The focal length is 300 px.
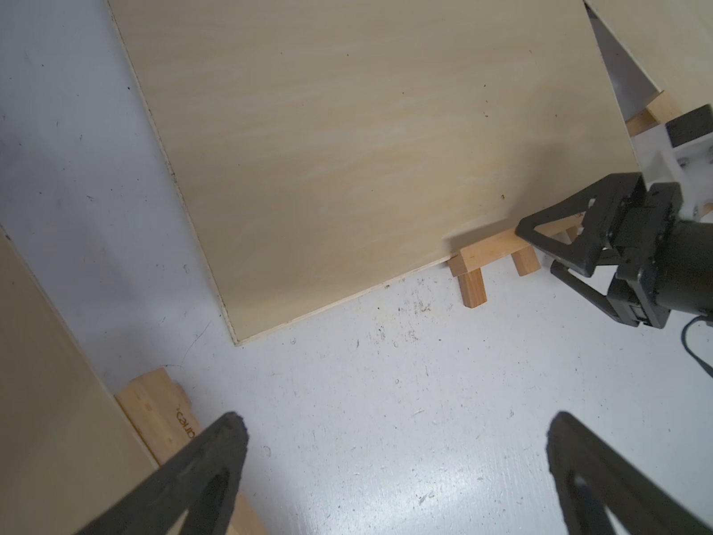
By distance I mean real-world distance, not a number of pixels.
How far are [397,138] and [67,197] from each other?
0.260 metres

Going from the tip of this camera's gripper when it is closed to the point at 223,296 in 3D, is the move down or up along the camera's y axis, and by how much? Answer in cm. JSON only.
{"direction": "up", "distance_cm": 3.2}

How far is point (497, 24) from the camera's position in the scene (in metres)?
0.284

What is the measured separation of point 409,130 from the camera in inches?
10.21

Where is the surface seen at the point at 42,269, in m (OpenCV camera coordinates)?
(-0.223, 0.002, 0.225)

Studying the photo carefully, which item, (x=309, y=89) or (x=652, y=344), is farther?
(x=652, y=344)

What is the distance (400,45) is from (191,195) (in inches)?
8.33

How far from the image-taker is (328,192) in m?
0.244

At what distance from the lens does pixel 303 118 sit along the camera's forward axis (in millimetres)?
246

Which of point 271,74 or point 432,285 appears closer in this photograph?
point 271,74

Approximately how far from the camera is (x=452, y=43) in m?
0.274

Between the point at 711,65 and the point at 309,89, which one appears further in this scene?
the point at 711,65

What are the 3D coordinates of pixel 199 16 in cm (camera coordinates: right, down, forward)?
(-12.0, -18.0, 24.4)

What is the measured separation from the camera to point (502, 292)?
30.8 cm

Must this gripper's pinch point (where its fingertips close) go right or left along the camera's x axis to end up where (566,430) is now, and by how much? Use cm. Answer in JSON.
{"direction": "right", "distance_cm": 5.4}

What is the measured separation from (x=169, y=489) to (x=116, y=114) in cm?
30.4

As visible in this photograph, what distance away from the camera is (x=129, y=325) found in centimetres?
22.8

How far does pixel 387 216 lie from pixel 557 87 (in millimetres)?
213

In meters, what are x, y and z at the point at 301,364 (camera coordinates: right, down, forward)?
(-0.044, 0.075, 0.246)

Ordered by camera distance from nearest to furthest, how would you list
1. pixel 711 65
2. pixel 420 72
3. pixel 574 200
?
pixel 574 200 < pixel 420 72 < pixel 711 65

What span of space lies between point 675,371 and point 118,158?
24.42 inches

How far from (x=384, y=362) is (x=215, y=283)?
0.497 ft

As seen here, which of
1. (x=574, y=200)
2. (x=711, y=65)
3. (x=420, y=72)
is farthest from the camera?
(x=711, y=65)

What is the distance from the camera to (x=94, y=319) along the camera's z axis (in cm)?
22.5

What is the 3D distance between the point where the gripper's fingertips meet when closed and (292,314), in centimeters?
15.3

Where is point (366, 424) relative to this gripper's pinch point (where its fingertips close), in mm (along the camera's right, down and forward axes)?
(3, 70, 153)

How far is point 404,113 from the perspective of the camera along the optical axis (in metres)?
0.260
